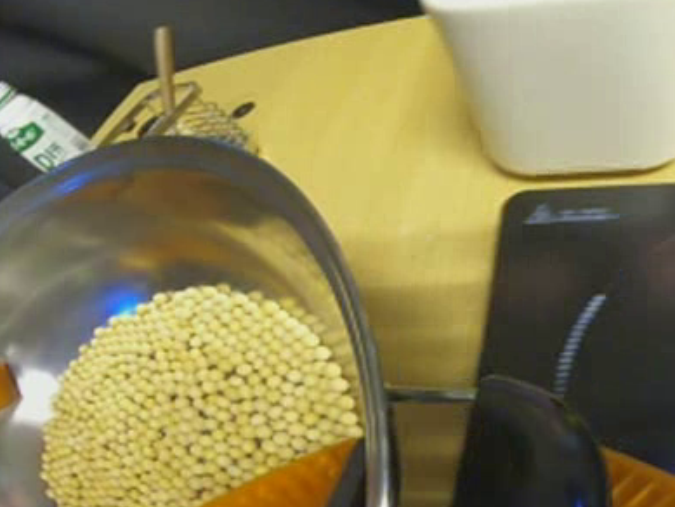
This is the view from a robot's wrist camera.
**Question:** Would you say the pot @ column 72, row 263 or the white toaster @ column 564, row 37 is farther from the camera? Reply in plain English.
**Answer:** Of the pot @ column 72, row 263 and the white toaster @ column 564, row 37, the one with the larger depth is the pot.

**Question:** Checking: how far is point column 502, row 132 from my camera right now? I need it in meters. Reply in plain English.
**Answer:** From the viewpoint of this photo, point column 502, row 132 is 0.272 m away.

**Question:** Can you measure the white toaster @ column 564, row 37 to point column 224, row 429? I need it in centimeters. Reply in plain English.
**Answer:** The estimated distance from point column 224, row 429 to the white toaster @ column 564, row 37 is 23.6 cm.

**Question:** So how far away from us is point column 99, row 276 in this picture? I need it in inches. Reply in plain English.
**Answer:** In this image, the depth of point column 99, row 276 is roughly 9.6 in.

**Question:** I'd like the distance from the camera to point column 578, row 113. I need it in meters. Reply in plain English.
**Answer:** In this image, the depth of point column 578, row 113 is roughly 0.238 m.

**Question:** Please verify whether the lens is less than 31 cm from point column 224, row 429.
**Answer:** yes

